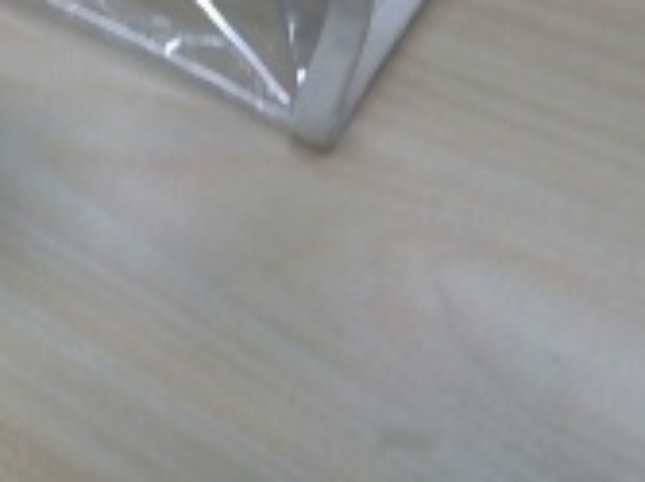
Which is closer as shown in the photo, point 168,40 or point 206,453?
point 206,453

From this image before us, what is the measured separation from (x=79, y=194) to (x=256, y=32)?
0.201 feet

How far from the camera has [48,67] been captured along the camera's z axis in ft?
0.650

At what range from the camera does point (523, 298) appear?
0.555ft

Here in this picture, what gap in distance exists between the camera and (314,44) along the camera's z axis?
0.671ft

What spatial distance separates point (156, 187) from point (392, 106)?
57mm

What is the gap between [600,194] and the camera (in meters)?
0.184

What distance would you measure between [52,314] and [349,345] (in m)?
0.059

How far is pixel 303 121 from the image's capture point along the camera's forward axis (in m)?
0.183

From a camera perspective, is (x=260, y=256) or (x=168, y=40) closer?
(x=260, y=256)

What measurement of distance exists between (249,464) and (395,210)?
0.062 m

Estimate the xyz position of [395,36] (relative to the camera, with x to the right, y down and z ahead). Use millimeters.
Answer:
(17, -48, 202)

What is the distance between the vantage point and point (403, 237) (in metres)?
0.176

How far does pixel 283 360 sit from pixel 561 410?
0.052 m

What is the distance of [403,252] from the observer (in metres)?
0.174

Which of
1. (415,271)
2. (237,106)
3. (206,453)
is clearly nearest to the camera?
(206,453)

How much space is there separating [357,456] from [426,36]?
0.106m

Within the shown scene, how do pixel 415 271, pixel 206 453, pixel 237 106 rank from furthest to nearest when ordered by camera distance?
pixel 237 106 > pixel 415 271 > pixel 206 453

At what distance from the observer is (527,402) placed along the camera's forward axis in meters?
0.158

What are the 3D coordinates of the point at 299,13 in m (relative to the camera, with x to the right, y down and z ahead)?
(-0.006, -0.056, 0.210)

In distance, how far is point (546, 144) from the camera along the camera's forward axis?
0.190 meters

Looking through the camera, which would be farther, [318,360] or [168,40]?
[168,40]

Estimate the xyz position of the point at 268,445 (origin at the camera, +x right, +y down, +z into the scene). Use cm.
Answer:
(-1.0, 3.7, 15.1)
